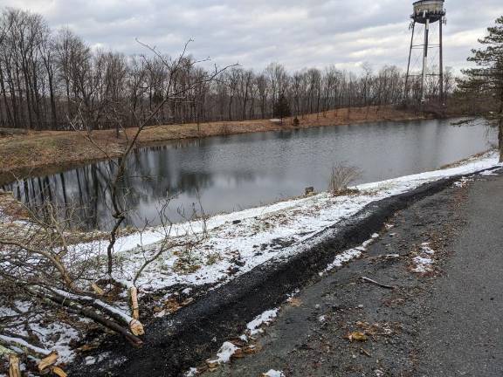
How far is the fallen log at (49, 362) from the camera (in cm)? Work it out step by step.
Edge pixels: (37, 368), (58, 355)
Actual size ≈ 24.0 cm
Size in the image = √((58 - 37)² + (368 - 355)²) = 25 px
Focal length ≈ 370 px
Depth = focal length × actual size / size in the image = 370 × 24.0 / 25 = 355.2 cm
